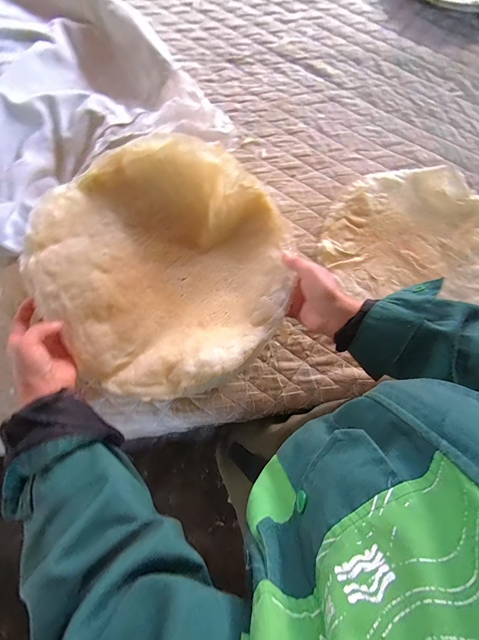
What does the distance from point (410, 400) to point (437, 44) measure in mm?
945

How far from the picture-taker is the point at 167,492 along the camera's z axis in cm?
119.1

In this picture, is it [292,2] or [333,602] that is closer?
[333,602]

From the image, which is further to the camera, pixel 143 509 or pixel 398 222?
pixel 398 222

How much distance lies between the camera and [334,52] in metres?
0.69

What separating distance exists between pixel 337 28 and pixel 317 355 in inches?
30.83

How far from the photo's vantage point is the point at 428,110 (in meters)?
0.67

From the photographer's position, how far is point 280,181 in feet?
2.04

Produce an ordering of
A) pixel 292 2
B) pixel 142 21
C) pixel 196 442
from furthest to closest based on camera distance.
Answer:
pixel 196 442
pixel 292 2
pixel 142 21

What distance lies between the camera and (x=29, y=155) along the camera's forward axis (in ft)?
1.81

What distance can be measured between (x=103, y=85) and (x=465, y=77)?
32.78 inches

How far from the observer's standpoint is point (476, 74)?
0.70 m

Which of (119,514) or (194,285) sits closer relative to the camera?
(119,514)

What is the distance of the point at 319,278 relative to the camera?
0.36m

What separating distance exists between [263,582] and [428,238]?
64.9 centimetres

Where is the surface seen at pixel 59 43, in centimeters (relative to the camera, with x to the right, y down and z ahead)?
(-37.5, -57.3, 60.5)

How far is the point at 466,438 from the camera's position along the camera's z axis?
164mm

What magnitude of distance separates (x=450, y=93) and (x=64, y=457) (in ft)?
3.35

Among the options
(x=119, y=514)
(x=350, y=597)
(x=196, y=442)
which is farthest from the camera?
(x=196, y=442)

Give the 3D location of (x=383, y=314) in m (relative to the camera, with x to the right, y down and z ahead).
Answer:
(0.162, -0.007, 0.326)

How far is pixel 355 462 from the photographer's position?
191 mm

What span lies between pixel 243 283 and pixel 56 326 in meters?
0.25

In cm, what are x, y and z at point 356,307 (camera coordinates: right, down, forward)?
(14.1, -1.5, 35.0)
